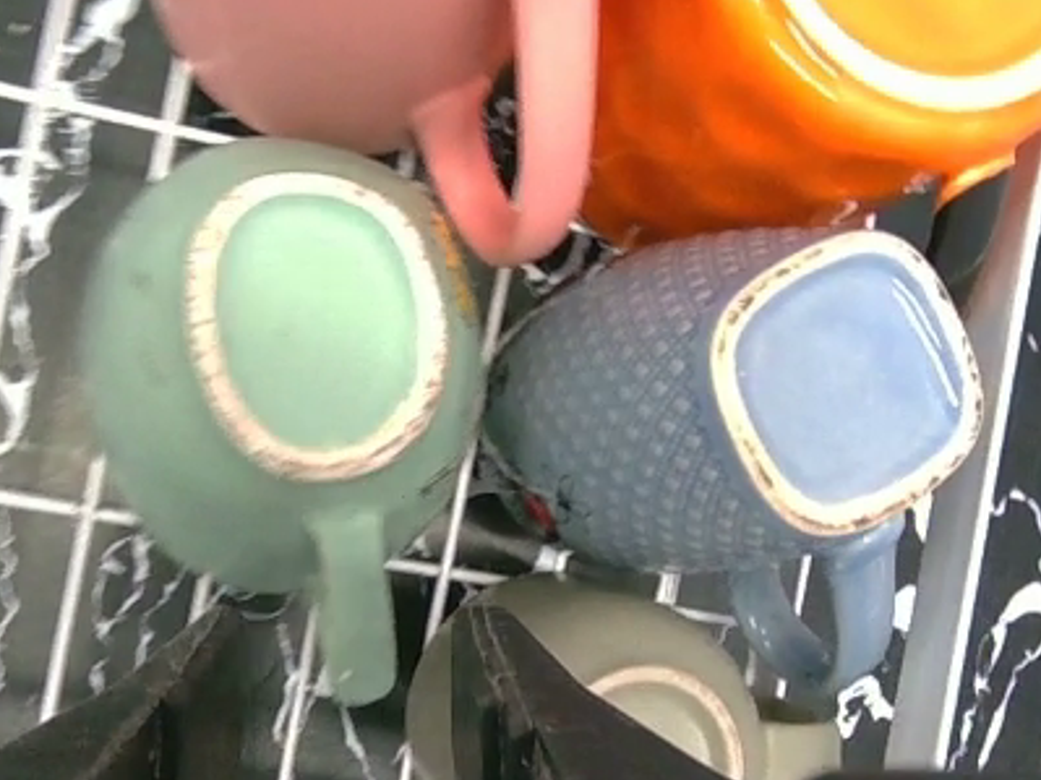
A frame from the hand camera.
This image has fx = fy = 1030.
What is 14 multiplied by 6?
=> It is 84.
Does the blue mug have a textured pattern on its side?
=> Yes, its side is covered in a small raised pattern.
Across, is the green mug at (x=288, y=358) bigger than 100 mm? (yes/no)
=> no
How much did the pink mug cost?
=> The photo can't tell us that.
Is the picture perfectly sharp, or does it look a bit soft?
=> It looks a bit soft, with fine details slightly smeared.
